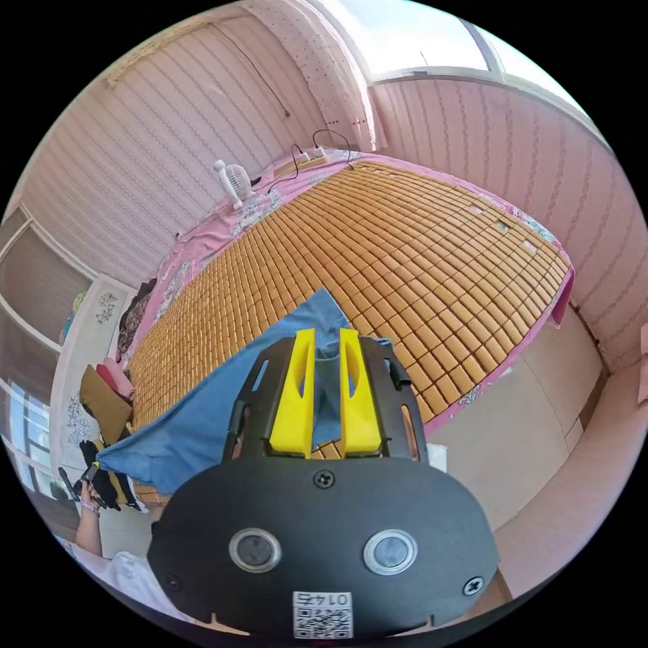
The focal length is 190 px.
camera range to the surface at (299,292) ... 40 cm.
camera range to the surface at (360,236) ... 41 cm.
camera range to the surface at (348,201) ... 49 cm.
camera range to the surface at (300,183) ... 72 cm.
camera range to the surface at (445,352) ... 24 cm.
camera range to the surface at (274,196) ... 76 cm.
